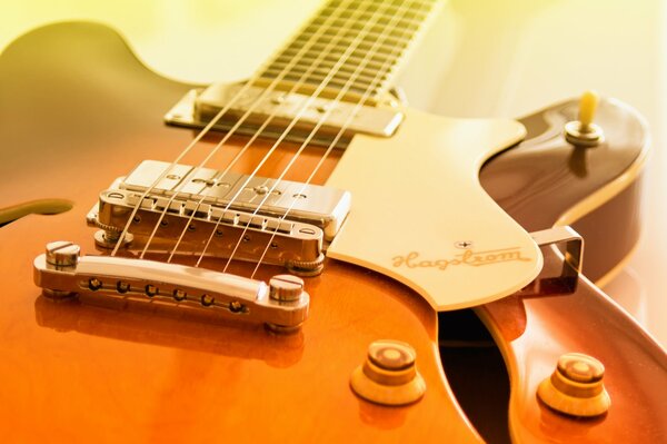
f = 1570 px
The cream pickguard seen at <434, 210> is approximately 7 centimetres in width.
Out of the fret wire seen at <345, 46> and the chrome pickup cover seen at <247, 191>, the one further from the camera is the fret wire.
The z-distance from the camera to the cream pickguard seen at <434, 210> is 50 centimetres.
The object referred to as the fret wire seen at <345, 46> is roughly 5 centimetres long.
